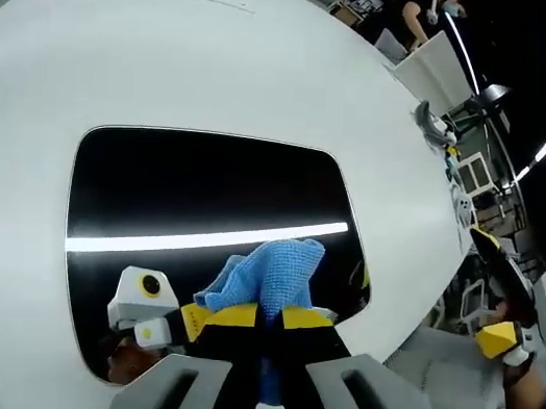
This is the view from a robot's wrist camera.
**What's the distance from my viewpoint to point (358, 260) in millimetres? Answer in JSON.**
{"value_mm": 196}

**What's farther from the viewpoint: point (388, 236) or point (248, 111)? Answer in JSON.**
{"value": "point (388, 236)"}

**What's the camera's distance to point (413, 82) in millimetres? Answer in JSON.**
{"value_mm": 845}

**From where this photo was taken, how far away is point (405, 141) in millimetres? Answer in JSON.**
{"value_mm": 442}

